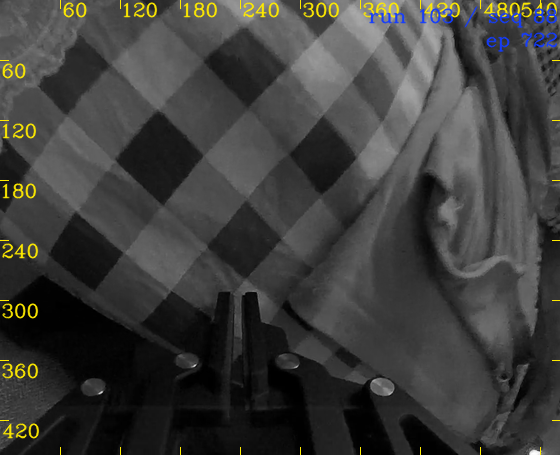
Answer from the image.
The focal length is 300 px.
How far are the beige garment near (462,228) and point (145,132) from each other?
~175 millimetres
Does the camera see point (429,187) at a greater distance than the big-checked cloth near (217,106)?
Yes
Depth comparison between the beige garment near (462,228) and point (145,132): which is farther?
The beige garment near (462,228)
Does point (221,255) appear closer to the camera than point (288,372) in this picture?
No
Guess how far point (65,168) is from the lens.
~77 millimetres
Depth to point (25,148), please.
~68 millimetres
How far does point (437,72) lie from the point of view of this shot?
~167 millimetres
